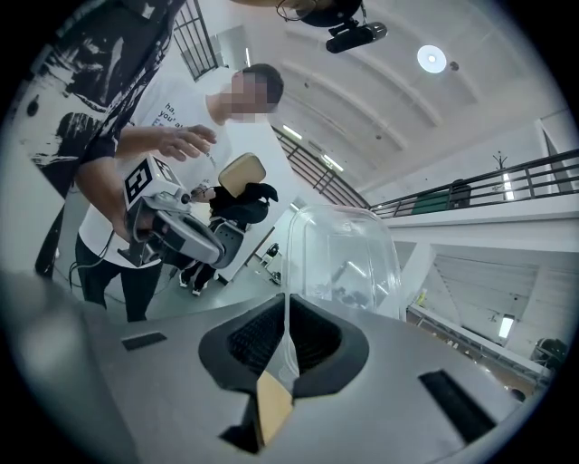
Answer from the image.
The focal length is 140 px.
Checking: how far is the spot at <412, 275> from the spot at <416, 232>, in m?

Approx. 0.714 meters.

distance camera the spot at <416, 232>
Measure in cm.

Approx. 160.5 centimeters.

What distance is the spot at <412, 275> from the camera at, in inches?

Approx. 51.5 inches.

